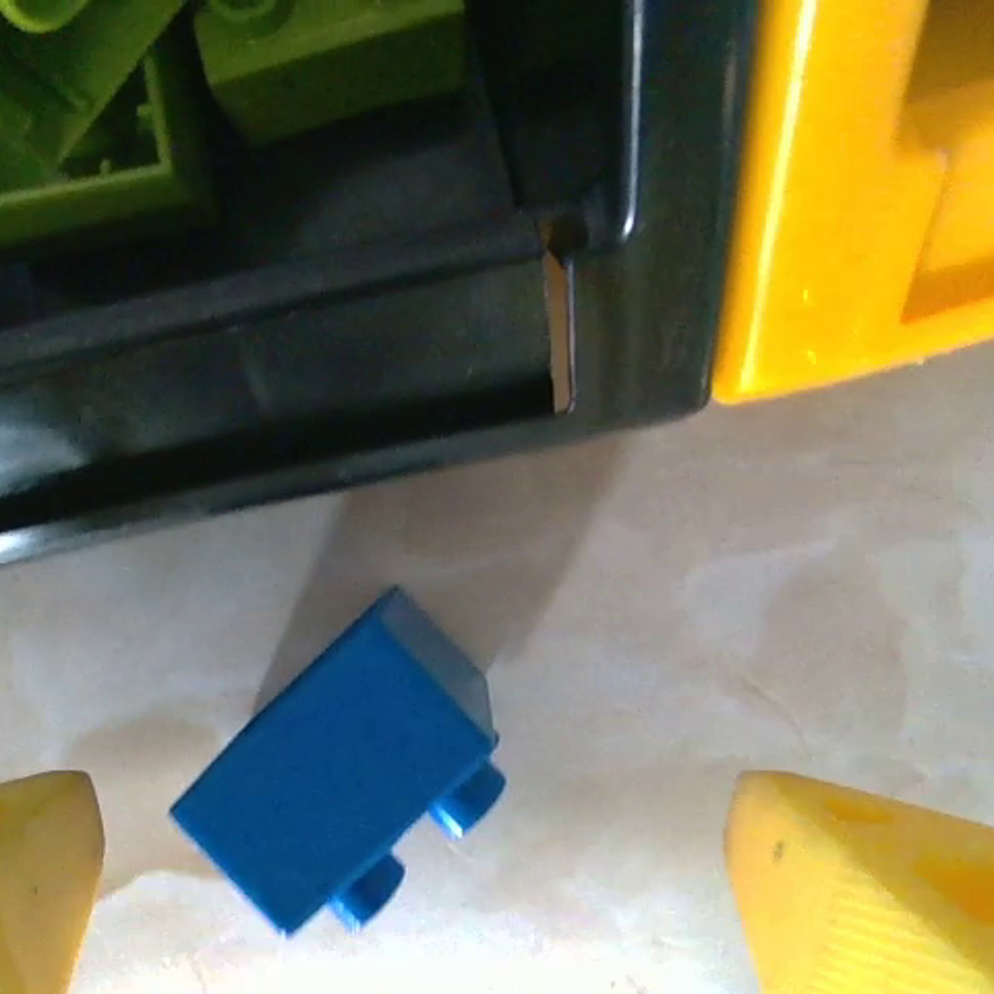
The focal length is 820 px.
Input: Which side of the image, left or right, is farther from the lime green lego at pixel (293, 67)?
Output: right
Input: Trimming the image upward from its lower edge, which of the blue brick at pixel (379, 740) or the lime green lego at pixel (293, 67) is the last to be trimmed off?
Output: the lime green lego
